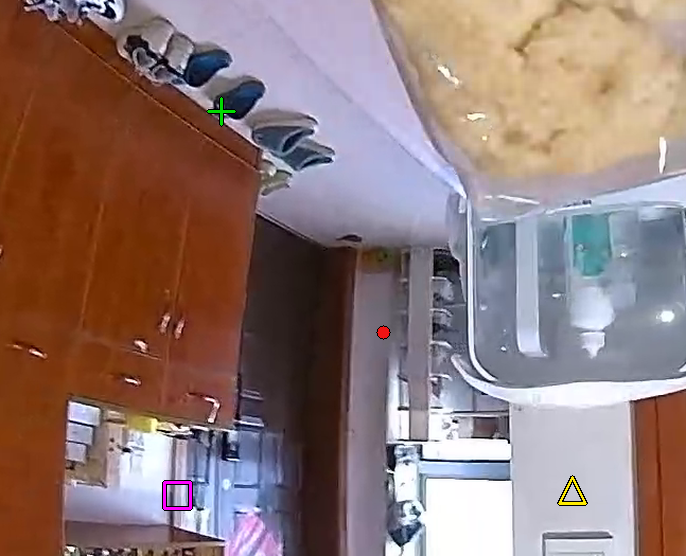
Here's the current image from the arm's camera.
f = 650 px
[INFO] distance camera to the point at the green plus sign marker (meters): 2.12
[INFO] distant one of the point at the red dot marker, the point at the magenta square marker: point at the red dot marker
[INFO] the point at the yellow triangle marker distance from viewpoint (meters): 0.74
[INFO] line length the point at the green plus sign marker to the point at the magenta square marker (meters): 1.43
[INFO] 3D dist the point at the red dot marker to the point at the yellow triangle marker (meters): 2.80
